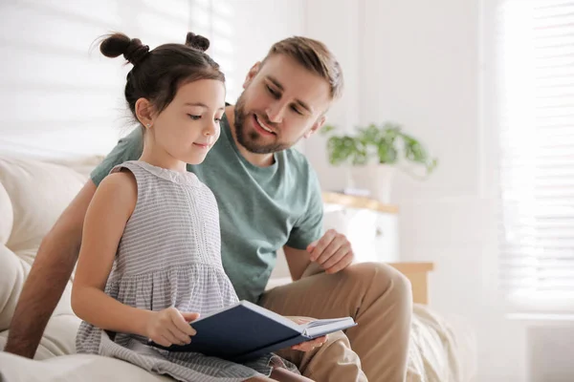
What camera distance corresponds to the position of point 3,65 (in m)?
1.65

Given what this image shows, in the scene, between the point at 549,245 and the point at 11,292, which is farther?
the point at 549,245

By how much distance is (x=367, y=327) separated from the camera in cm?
143

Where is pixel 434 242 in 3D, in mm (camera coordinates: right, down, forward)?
(783, 271, 3621)

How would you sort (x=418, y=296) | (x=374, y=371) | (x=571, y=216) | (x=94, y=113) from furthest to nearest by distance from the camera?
(x=571, y=216) → (x=418, y=296) → (x=94, y=113) → (x=374, y=371)

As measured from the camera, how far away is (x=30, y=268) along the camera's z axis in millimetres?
1262

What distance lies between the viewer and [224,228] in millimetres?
1448

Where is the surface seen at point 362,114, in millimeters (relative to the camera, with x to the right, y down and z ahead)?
(423, -434, 3852)

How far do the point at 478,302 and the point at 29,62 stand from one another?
261 cm

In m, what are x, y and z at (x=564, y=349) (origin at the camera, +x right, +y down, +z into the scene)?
(1.38, 0.79, 3.40)

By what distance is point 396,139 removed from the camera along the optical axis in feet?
12.2

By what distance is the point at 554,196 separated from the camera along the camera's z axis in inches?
137

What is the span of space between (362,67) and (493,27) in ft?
2.39

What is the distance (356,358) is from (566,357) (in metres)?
2.56

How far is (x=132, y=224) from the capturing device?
1.03 meters

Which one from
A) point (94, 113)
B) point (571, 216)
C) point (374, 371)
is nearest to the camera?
point (374, 371)

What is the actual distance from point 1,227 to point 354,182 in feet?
7.85

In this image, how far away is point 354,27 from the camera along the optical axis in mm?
3840

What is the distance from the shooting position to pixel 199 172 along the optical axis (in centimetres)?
144

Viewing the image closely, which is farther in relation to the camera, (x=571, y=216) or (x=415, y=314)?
(x=571, y=216)

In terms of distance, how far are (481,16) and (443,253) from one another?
128cm

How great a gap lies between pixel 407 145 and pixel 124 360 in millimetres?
2709

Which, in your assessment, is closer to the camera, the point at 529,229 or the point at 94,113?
the point at 94,113
